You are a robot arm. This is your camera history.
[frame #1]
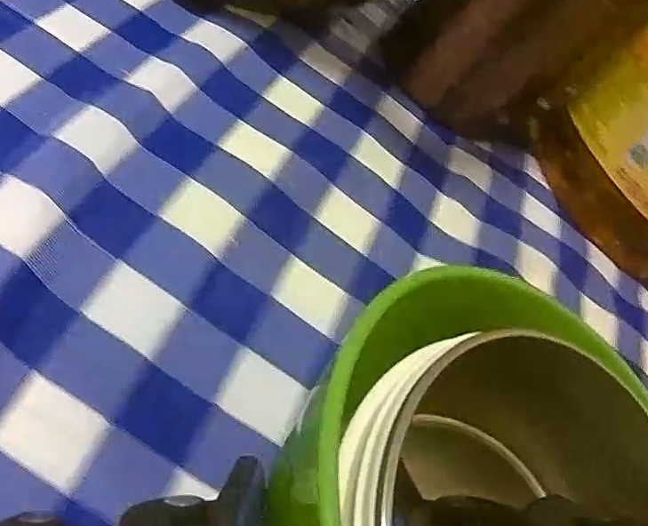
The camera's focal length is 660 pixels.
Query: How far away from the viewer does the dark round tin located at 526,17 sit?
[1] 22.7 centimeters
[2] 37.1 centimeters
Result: [2] 37.1 centimeters
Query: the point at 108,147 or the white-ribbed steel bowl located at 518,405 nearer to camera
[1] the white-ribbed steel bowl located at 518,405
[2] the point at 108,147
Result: [1] the white-ribbed steel bowl located at 518,405
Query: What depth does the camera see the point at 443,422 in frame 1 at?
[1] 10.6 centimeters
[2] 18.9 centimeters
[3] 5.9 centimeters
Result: [2] 18.9 centimeters
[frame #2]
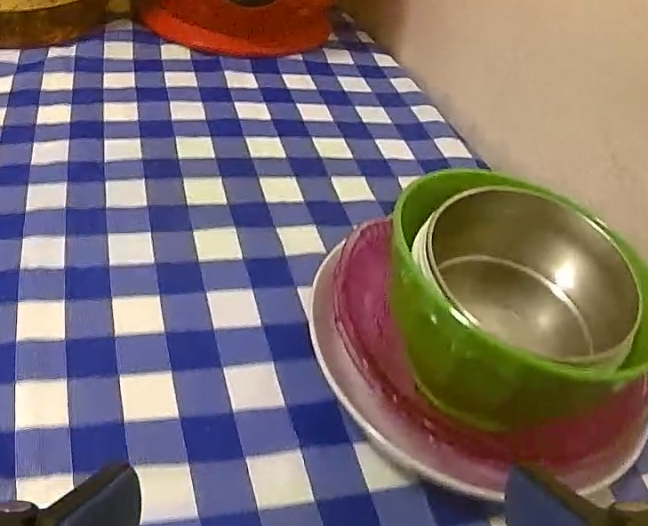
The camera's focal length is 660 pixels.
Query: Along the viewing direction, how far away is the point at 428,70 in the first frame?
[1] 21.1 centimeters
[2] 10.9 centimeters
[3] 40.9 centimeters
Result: [3] 40.9 centimeters
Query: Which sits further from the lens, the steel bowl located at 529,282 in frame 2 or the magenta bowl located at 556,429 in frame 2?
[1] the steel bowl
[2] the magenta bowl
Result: [1] the steel bowl
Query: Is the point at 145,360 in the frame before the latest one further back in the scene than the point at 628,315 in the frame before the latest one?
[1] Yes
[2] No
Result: [2] No
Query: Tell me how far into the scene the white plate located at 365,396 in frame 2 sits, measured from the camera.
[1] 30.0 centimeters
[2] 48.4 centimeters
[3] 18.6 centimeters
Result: [1] 30.0 centimeters
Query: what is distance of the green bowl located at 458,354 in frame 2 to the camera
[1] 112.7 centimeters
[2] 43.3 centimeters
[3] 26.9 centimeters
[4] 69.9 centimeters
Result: [3] 26.9 centimeters
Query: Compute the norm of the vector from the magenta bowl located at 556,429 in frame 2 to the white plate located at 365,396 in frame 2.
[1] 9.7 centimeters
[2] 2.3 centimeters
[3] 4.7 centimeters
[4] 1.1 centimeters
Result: [1] 9.7 centimeters
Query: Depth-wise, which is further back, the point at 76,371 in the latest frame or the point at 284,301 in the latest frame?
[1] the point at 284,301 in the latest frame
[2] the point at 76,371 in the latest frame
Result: [1] the point at 284,301 in the latest frame
